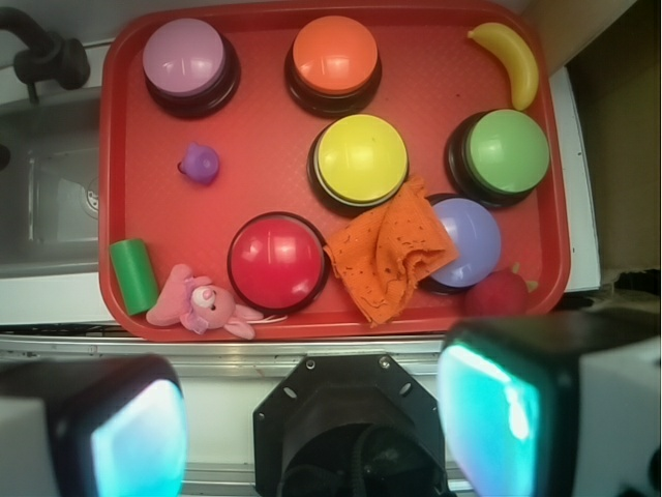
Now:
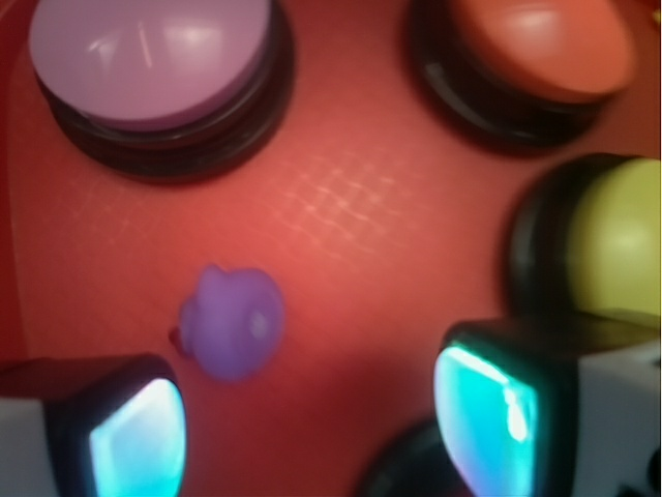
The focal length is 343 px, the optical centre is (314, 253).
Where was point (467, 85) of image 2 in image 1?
[299, 89]
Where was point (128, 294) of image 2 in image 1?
[164, 155]
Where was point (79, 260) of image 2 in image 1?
[148, 141]
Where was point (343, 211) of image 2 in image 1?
[249, 135]
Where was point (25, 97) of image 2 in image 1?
[134, 78]
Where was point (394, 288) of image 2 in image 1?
[263, 166]
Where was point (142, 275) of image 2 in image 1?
[170, 149]
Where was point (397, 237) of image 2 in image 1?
[268, 147]
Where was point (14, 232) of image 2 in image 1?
[125, 128]
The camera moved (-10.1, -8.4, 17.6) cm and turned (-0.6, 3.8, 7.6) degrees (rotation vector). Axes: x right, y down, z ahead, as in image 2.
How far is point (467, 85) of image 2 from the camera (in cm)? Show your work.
In image 1: (299, 89)
Lens distortion: small
Corrected for the turn = (299, 89) rotated by (0.6, -3.8, -7.6) degrees = (254, 88)
Disparity in x = 254 - 467 = -213 px
Pixels from centre = 254 - 314 = -60 px
Depth = (focal length * move right - pixels from centre * move ahead) / disparity = (343 * (-10.1) - (-60) * 17.6) / (-213) = (-3464.3 - (-1056)) / (-213) = -2408.3 / (-213) = 11.3 cm
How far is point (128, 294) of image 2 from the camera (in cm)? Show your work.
In image 1: (164, 155)
Lens distortion: small
Corrected for the turn = (164, 155) rotated by (0.6, -3.8, -7.6) degrees = (123, 171)
Disparity in y = 171 - 294 = -123 px
Pixels from centre = 171 - 253 = -82 px
Depth = (focal length * move down - pixels from centre * move ahead) / disparity = (343 * (-8.4) - (-82) * 17.6) / (-123) = (-2881.2 - (-1443.2)) / (-123) = -1438 / (-123) = 11.7 cm
